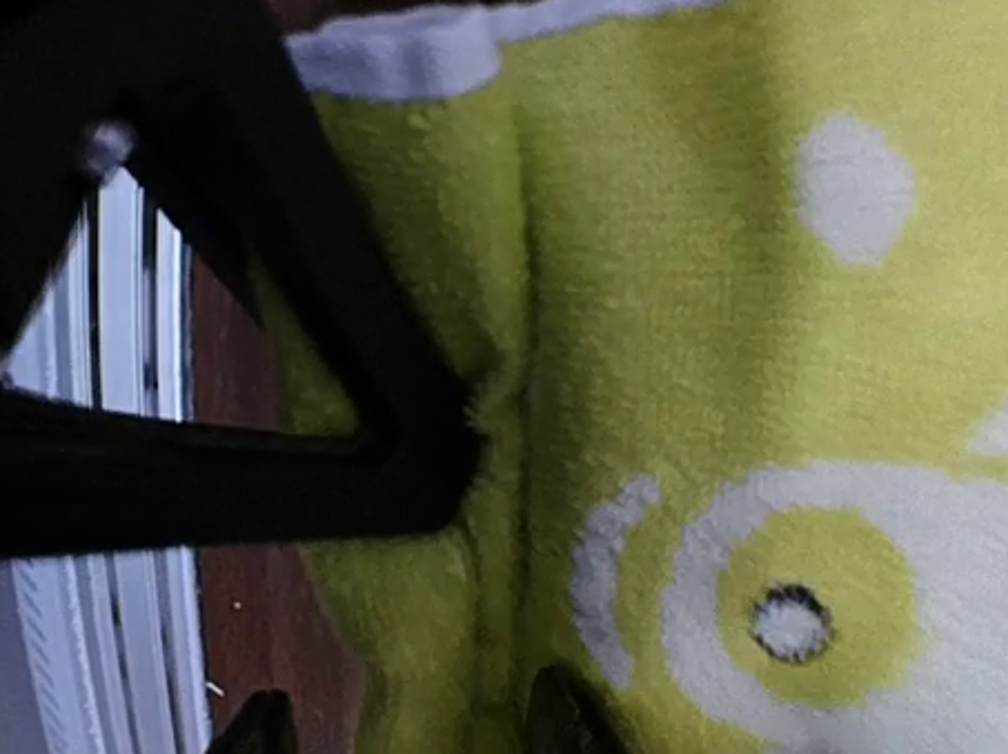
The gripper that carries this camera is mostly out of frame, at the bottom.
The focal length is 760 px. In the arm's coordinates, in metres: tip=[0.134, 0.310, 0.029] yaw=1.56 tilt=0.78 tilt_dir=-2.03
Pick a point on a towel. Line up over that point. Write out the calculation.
Towel: pixel (737, 214)
Where the gripper would land: (412, 726)
Error right in the image: about 0.035 m
Error up in the image: about 0.066 m
Image right, in the arm's axes = (cos(yaw), sin(yaw)) = (cos(1.56), sin(1.56)) = (0.011, 1.000)
Image up, in the arm's axes = (-sin(yaw), cos(yaw)) = (-1.000, 0.011)
Move = error right * image right + error up * image up = 0.035 * (0.011, 1.000) + 0.066 * (-1.000, 0.011) = (-0.066, 0.036) m
Target = tip + move = (0.134, 0.310) + (-0.066, 0.036) = (0.068, 0.346) m
Distance to move = sqrt((-0.066)^2 + 0.036^2) = 0.075 m
Lined up before moving (within 0.02 m)? 0.075 >= 0.02, so no
